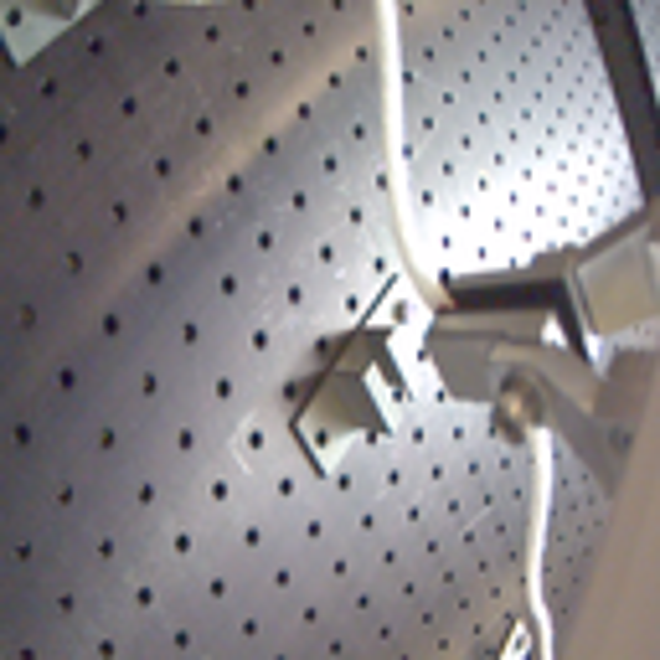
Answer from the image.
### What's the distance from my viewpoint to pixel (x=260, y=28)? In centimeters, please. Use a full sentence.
The depth of pixel (x=260, y=28) is 24.7cm.

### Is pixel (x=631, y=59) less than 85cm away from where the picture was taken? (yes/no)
yes

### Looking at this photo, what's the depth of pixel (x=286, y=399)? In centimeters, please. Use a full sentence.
The range from the camera to pixel (x=286, y=399) is 25.7cm.

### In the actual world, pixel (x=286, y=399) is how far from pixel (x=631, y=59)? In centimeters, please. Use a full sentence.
Pixel (x=286, y=399) and pixel (x=631, y=59) are 66.1cm apart.

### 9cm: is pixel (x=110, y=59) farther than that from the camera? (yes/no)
yes

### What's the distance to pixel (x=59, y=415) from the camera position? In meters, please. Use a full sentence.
Pixel (x=59, y=415) is at a depth of 0.194m.

